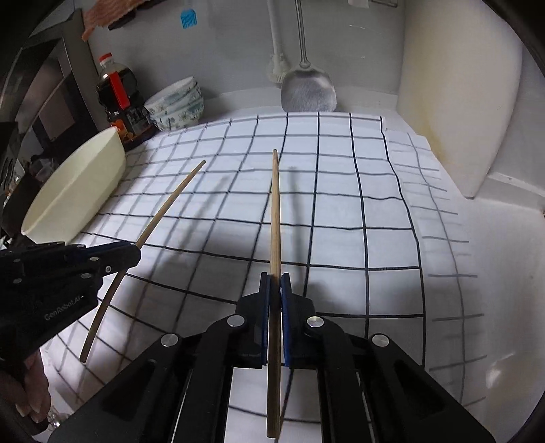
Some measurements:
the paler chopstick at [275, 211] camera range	0.158 meters
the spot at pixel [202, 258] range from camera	0.178 meters
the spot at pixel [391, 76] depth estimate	0.285 meters
